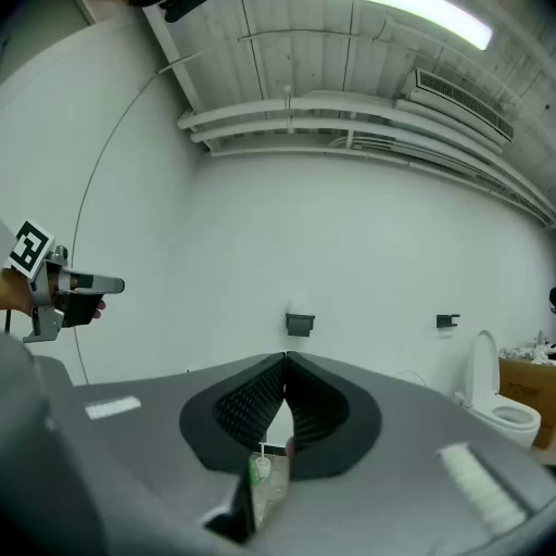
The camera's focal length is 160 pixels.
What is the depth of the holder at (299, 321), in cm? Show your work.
True span ≈ 18.6 cm
Opposite edges: (286, 324), (313, 326)
Span in pixels = √((313 − 286)² + (326 − 324)²) = 27 px
Depth = focal length × true span / span in pixels = 160 × 18.6 / 27 = 110.2 cm
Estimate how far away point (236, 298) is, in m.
1.252
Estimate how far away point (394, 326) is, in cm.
112.4
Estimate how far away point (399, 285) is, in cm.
118.5
